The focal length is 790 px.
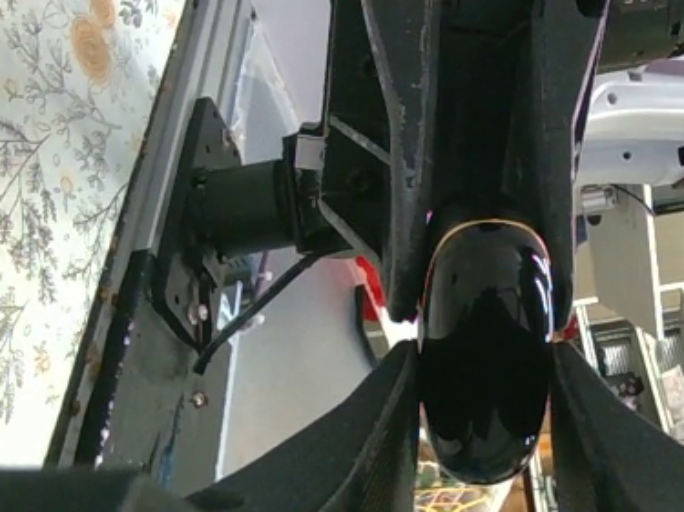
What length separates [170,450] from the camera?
48.3cm

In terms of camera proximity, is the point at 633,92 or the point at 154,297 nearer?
the point at 633,92

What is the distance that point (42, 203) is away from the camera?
415 millimetres

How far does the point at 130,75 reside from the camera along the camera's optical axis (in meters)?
0.53

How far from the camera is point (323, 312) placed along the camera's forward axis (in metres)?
0.86

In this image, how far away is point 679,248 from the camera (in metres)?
4.19

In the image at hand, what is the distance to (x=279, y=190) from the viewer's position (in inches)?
21.45

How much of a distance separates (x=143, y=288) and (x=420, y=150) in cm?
35.1

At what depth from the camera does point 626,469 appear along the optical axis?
80 millimetres

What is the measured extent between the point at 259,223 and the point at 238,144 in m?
0.15

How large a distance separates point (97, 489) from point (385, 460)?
0.06 metres

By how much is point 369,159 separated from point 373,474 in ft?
0.43

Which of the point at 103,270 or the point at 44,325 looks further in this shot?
the point at 103,270

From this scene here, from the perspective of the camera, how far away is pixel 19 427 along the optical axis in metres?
0.37

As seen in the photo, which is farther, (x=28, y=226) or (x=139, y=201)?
(x=139, y=201)

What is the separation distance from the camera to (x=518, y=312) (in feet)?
0.42

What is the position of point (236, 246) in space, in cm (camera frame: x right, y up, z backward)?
(-6.9, 0.6, -56.7)

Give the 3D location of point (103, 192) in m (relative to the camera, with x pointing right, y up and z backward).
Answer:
(-0.130, 0.036, -0.472)

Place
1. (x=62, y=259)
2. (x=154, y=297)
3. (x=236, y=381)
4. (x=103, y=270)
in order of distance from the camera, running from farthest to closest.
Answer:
(x=236, y=381) → (x=154, y=297) → (x=103, y=270) → (x=62, y=259)

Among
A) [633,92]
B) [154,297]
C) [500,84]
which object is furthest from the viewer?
[154,297]

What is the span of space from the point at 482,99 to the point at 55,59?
0.32 meters

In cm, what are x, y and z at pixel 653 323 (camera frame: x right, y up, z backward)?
(47.8, -10.5, -114.3)
